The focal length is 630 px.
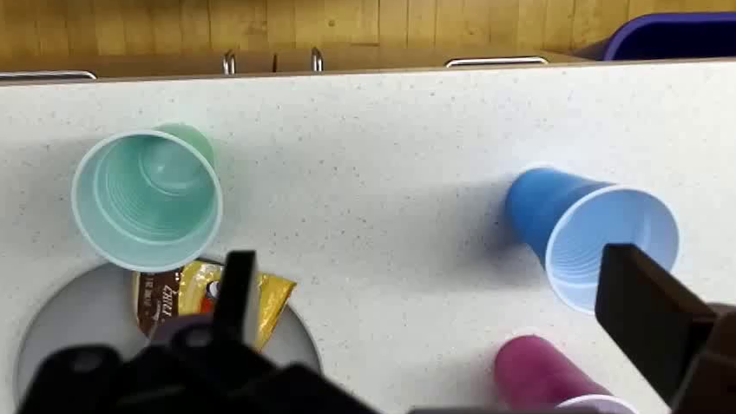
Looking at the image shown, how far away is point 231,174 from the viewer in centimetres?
50.1

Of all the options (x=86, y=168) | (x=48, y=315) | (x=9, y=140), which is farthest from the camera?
(x=48, y=315)

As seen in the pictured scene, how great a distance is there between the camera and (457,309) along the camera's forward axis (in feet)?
1.853

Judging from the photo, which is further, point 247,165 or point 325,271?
point 325,271

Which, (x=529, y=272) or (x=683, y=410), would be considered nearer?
(x=683, y=410)

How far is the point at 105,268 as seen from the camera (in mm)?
496

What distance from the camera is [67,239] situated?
499mm

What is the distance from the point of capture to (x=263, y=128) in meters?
0.494

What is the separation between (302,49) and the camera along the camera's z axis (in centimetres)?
132.4

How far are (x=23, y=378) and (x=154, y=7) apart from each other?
931mm

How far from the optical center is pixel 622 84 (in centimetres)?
52.3

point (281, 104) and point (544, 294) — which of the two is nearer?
point (281, 104)

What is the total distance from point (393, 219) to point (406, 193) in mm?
25

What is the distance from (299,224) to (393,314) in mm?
117

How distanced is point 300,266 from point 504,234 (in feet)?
0.573

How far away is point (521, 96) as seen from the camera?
51.4 centimetres

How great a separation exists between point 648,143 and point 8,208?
0.522 m

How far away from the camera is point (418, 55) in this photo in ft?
4.478

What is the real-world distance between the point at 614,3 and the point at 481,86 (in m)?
1.043

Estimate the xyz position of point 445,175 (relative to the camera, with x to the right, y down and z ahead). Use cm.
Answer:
(6.2, -2.6, 52.6)

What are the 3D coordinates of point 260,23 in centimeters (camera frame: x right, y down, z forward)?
(-22.3, -38.1, 129.3)

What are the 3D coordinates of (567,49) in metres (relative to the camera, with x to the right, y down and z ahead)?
(0.427, -0.343, 1.414)

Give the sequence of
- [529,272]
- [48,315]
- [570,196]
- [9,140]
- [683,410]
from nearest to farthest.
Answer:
[683,410]
[570,196]
[9,140]
[48,315]
[529,272]
